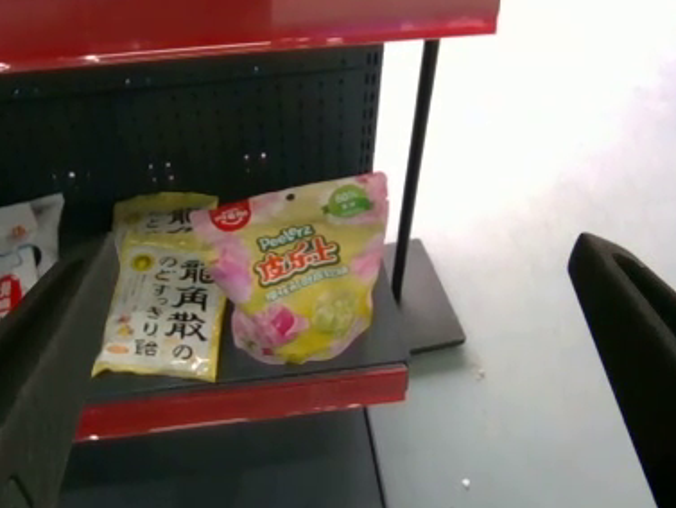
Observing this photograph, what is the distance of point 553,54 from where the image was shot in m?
1.849

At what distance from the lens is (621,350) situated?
0.358ft

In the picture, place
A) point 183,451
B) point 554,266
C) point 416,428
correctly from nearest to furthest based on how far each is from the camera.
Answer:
point 183,451 → point 416,428 → point 554,266

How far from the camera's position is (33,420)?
0.277 ft

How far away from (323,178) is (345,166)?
0.034m

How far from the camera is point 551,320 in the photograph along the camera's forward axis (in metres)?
1.318

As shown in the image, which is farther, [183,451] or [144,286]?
[183,451]

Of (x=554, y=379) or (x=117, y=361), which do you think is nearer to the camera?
(x=117, y=361)

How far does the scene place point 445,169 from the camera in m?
1.572

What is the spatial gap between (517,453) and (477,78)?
3.640 ft

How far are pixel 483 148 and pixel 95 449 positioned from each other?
120.5cm

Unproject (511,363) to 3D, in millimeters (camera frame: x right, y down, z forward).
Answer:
(362, 231, 1250)

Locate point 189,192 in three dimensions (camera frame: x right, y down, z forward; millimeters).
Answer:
(-201, -81, 788)

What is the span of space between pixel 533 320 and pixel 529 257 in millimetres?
171

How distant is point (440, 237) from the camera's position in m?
1.444

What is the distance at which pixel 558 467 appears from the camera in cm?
111.6

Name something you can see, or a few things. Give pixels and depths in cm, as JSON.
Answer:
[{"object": "yellow candy bag", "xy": [164, 293], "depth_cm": 65.0}, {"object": "pink-green candy bag", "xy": [307, 284], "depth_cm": 56.2}]

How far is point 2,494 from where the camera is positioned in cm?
7.5
